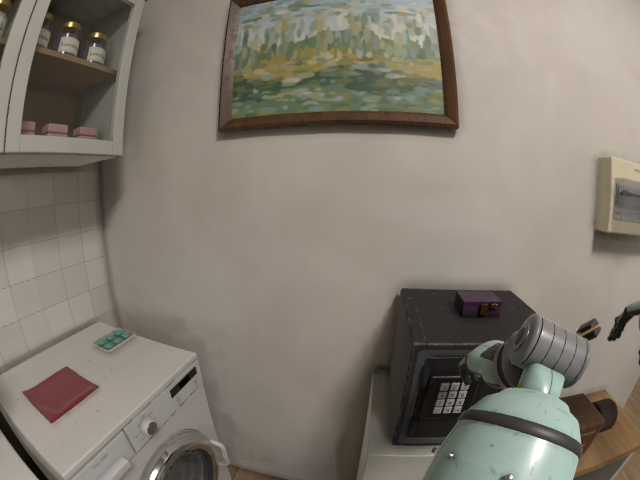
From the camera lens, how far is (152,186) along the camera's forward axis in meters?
0.91

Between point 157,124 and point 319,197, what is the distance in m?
0.66

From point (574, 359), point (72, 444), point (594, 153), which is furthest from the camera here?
point (594, 153)

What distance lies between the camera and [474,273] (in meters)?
0.75

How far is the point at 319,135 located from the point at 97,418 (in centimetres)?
96.8

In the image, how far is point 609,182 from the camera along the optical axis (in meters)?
0.55

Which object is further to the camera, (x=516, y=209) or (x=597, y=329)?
(x=516, y=209)

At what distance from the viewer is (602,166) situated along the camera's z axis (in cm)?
57.2

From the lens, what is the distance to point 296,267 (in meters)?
0.85

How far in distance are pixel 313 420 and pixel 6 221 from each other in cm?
133.3

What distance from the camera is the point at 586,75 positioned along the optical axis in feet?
1.78

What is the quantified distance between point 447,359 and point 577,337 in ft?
1.11

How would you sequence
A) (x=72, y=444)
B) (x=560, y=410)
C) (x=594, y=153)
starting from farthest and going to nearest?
(x=594, y=153), (x=72, y=444), (x=560, y=410)

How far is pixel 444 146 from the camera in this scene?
27.83 inches

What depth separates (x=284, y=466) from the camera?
1050mm

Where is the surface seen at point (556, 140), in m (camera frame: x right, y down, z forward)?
(0.721, -0.303, 0.624)

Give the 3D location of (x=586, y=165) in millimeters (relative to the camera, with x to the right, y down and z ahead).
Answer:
(853, -239, 610)

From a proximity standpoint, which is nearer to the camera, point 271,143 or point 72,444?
point 72,444

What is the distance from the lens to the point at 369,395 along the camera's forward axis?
88.6 centimetres

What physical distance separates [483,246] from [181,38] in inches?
49.09

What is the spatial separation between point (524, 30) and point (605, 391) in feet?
4.86

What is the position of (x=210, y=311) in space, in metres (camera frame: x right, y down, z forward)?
(-0.389, 0.254, 0.944)

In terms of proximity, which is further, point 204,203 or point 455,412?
point 204,203
